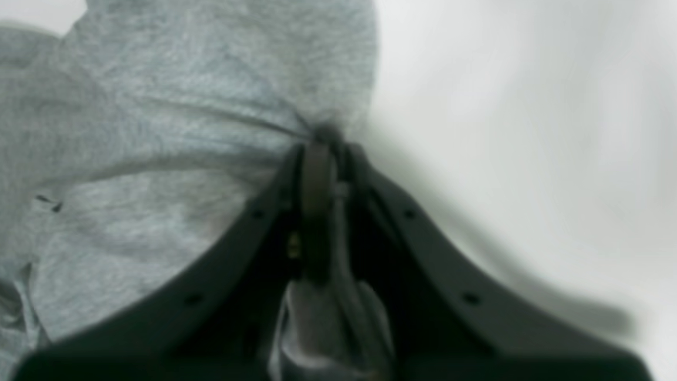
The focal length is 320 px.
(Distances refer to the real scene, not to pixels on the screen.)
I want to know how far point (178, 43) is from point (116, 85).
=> 3.4 centimetres.
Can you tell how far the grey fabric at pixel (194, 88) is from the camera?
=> 12.8 centimetres.
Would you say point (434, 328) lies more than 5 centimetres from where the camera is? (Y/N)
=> Y.
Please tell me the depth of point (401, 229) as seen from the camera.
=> 7.8 centimetres.
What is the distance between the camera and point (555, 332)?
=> 5.2 centimetres.
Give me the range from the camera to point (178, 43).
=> 12.7 centimetres.
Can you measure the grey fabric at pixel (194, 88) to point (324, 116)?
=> 5.6 centimetres.
